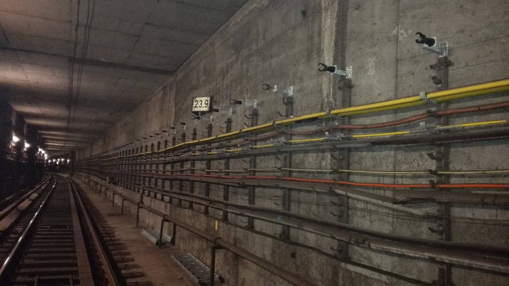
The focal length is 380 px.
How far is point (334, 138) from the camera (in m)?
3.320
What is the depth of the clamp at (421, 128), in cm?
247.4
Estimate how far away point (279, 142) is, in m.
4.353
